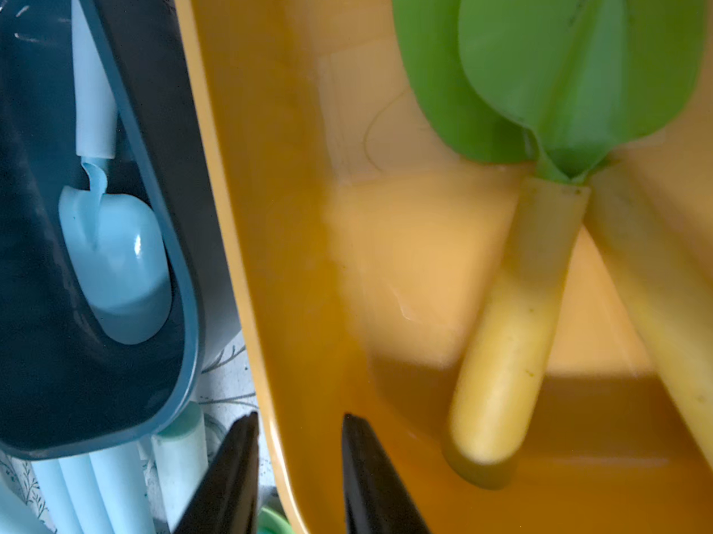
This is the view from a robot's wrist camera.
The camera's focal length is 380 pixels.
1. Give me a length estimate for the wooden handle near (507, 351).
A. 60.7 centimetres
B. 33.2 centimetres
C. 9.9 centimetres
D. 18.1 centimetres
C
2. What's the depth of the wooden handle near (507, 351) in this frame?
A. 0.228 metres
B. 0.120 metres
B
